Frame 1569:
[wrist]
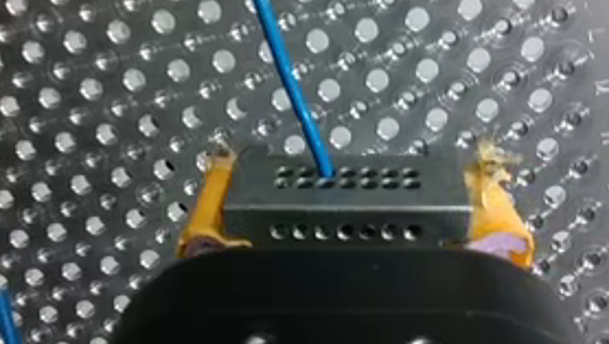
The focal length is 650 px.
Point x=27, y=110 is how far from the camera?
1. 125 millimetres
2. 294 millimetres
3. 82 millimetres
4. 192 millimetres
2.
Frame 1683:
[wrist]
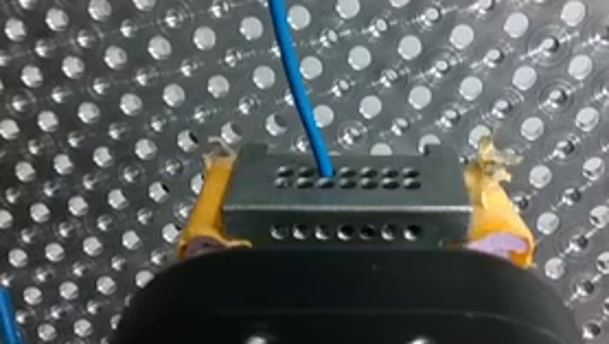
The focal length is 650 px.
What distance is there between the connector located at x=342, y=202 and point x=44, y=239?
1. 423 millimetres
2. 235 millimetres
2.
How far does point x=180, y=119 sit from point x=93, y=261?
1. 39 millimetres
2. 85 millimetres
2.
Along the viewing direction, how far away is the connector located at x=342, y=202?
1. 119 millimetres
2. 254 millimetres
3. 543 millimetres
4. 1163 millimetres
1.
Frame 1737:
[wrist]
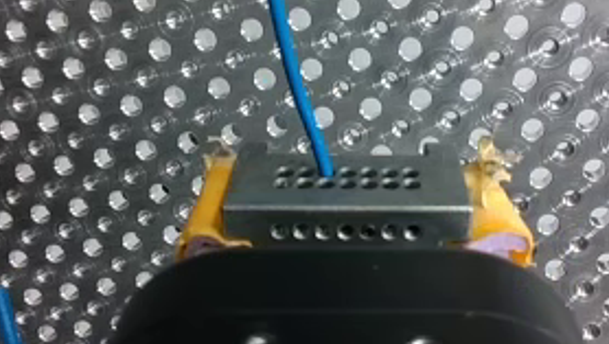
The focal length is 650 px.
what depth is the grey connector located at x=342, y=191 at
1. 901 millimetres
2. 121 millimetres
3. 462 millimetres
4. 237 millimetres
2.
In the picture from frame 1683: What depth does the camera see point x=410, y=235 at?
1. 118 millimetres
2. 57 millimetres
1.
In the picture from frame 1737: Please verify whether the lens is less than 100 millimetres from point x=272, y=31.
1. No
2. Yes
1.
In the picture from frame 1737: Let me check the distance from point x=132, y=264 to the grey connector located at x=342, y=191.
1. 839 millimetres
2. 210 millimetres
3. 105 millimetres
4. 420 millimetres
2.
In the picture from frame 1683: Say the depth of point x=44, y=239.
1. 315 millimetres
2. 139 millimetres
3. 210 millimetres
1.
